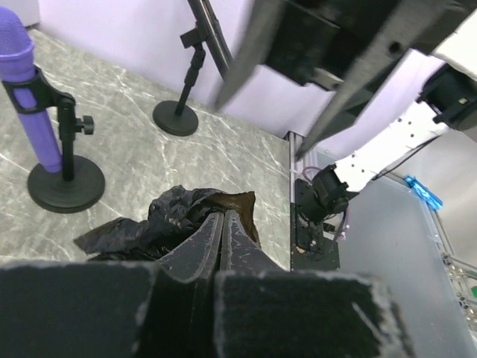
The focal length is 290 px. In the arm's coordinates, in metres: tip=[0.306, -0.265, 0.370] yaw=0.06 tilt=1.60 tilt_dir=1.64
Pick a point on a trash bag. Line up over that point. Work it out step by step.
Trash bag: pixel (177, 212)
Where the gripper would land: (225, 215)
Error right in the image ≈ -0.024 m
Error up in the image ≈ -0.007 m
Image right, in the arm's axes = (cos(yaw), sin(yaw)) = (cos(0.06), sin(0.06)) = (0.998, 0.060)
Image up, in the arm's axes = (-sin(yaw), cos(yaw)) = (-0.060, 0.998)
Move = error right * image right + error up * image up = -0.024 * (0.998, 0.060) + (-0.007) * (-0.060, 0.998) = (-0.024, -0.008) m
Target = tip + move = (0.306, -0.265) + (-0.024, -0.008) = (0.282, -0.273) m
Length of the move = sqrt((-0.024)^2 + (-0.008)^2) = 0.025 m
Lined up to begin with (within 0.02 m)? 0.025 >= 0.02, so no
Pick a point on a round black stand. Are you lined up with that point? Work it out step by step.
Round black stand: pixel (58, 195)
Where the gripper would land: (225, 215)
Error right in the image ≈ -0.174 m
Error up in the image ≈ 0.200 m
Image right, in the arm's axes = (cos(yaw), sin(yaw)) = (cos(0.06), sin(0.06)) = (0.998, 0.060)
Image up, in the arm's axes = (-sin(yaw), cos(yaw)) = (-0.060, 0.998)
Move = error right * image right + error up * image up = -0.174 * (0.998, 0.060) + 0.200 * (-0.060, 0.998) = (-0.186, 0.189) m
Target = tip + move = (0.306, -0.265) + (-0.186, 0.189) = (0.120, -0.076) m
Length of the move = sqrt((-0.186)^2 + 0.189^2) = 0.265 m
Lined up (within 0.02 m)? 0.265 >= 0.02, so no
